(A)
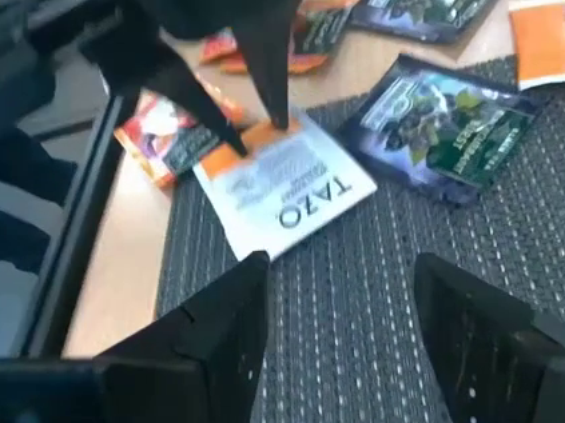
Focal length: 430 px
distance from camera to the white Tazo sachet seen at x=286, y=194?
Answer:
210 mm.
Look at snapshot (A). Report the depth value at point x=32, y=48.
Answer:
149 mm.
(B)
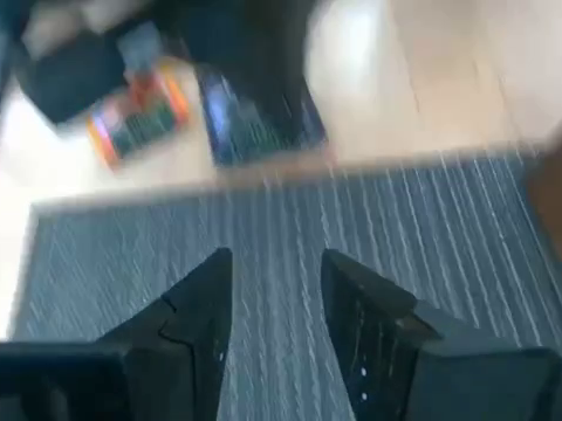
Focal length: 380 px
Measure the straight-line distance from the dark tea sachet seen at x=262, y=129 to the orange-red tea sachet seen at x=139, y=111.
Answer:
83 mm.
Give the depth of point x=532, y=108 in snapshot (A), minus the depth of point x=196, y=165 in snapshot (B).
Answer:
-33 mm.
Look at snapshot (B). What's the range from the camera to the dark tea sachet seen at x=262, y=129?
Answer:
220 mm.
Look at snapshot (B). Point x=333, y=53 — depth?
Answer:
241 mm.
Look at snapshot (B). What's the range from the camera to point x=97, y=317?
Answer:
185 mm.
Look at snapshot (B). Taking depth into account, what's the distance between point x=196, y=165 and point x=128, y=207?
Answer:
46 mm.
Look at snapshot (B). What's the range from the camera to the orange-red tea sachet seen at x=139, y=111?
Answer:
235 mm.
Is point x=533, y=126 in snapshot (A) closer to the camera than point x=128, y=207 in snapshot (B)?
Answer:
Yep.
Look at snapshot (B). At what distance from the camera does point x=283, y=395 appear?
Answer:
162 mm.
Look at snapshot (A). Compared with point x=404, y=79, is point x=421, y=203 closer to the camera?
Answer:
Yep.
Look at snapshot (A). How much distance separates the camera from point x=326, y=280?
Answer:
180 mm.
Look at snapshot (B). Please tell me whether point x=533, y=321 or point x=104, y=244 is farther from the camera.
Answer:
Point x=104, y=244.
